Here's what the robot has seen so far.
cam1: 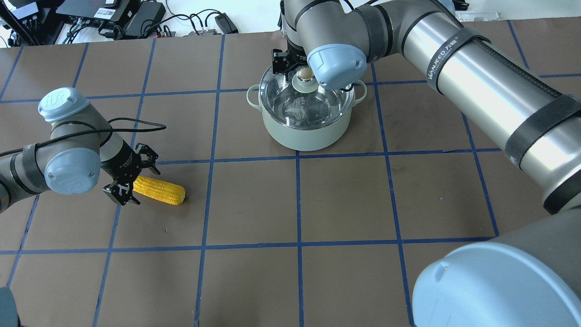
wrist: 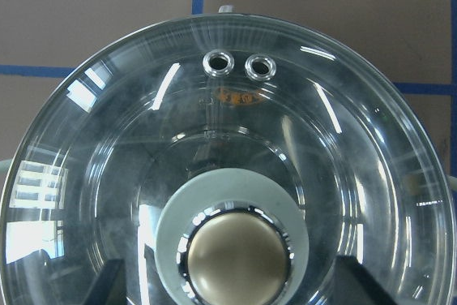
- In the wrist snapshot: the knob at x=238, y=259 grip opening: 39 millimeters
